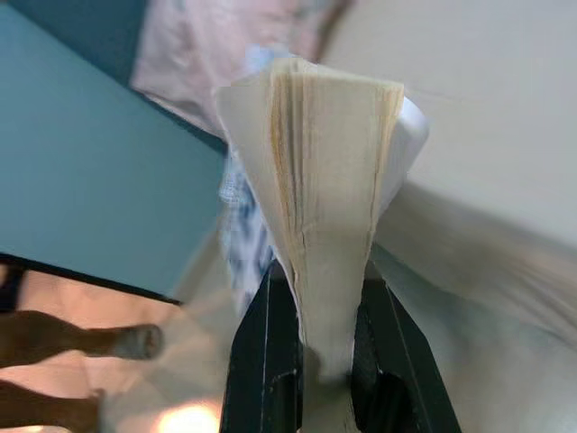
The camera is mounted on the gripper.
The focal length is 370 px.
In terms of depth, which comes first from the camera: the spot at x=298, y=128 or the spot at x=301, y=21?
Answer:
The spot at x=298, y=128.
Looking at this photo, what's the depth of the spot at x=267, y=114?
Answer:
2.7 inches.
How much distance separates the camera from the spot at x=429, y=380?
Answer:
2.5 inches.
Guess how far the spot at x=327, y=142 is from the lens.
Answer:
2.7 inches.
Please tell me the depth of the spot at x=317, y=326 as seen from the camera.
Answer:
2.8 inches.
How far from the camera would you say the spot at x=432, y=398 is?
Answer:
2.4 inches.
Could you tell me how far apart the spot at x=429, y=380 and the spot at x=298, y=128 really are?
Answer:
2.0 inches.
